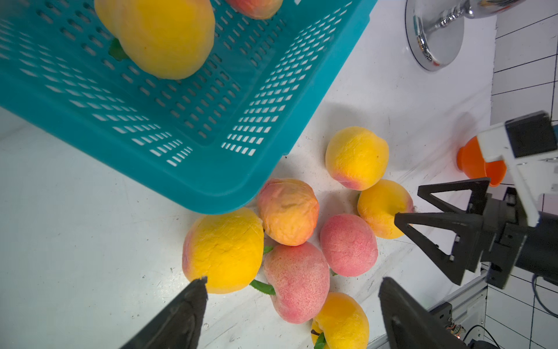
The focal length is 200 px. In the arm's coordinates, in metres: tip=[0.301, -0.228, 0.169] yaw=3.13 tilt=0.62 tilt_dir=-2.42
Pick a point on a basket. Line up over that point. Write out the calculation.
Basket: at (198, 136)
Where the gripper would land: (243, 232)
Offset right in the image ≈ -0.029 m
Offset up in the image ≈ 0.083 m
Image right, in the arm's axes = (cos(yaw), sin(yaw)) = (cos(3.13), sin(3.13)) = (-1.000, 0.012)
Image up, in the arm's axes = (-sin(yaw), cos(yaw)) = (-0.012, -1.000)
Move = offset right · image right + offset up · image up = -0.029 · (-1.000, 0.012) + 0.083 · (-0.012, -1.000) = (0.028, -0.083) m
Target = tip + move = (0.301, -0.228) + (0.028, -0.083) = (0.329, -0.311) m
Distance to move = √(0.028² + (-0.083)²) = 0.088 m
Lined up before the move (within 0.02 m)? 0.088 ≥ 0.02, so no
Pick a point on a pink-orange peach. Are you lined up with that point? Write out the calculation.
Pink-orange peach: at (295, 265)
Where the gripper would land: (243, 232)
Offset right in the image ≈ 0.056 m
Offset up in the image ≈ -0.045 m
Image right, in the arm's axes = (cos(yaw), sin(yaw)) = (cos(3.13), sin(3.13)) = (-1.000, 0.012)
Image up, in the arm's axes = (-sin(yaw), cos(yaw)) = (-0.012, -1.000)
Move = offset right · image right + offset up · image up = 0.056 · (-1.000, 0.012) + (-0.045) · (-0.012, -1.000) = (-0.055, 0.046) m
Target = tip + move = (0.301, -0.228) + (-0.055, 0.046) = (0.246, -0.182) m
Distance to move = √((-0.055)² + 0.046²) = 0.072 m
Lined up (within 0.02 m)? 0.072 ≥ 0.02, so no
